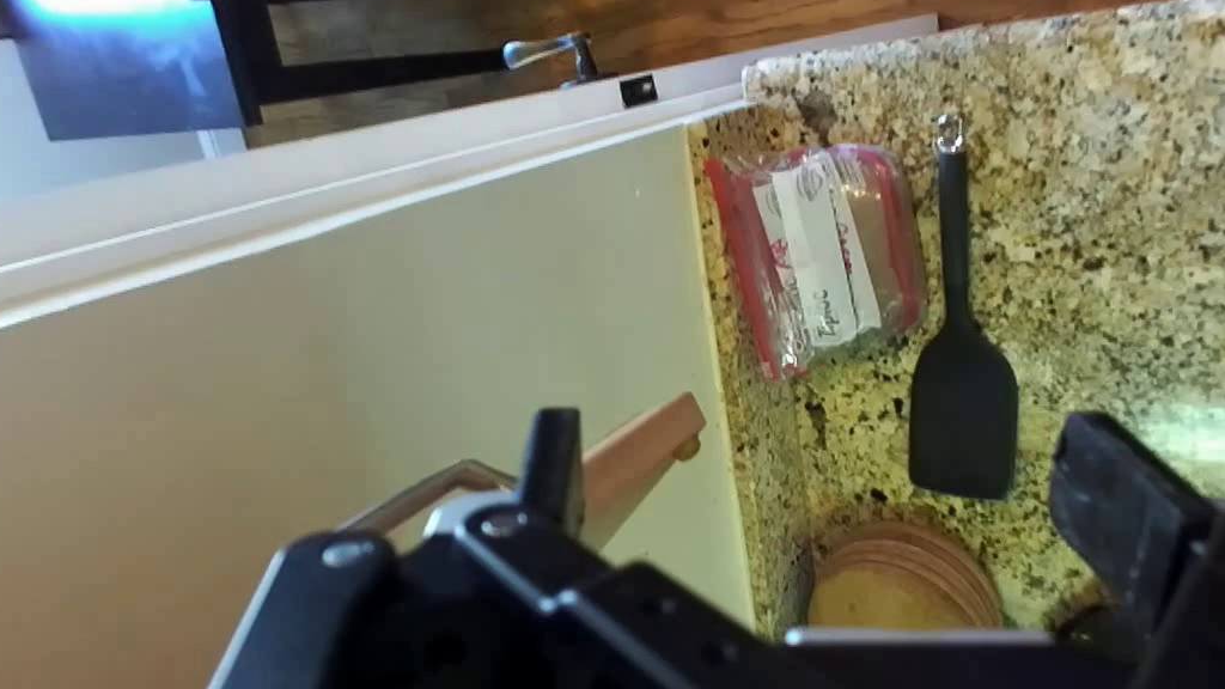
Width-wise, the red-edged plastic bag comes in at 6 inches.
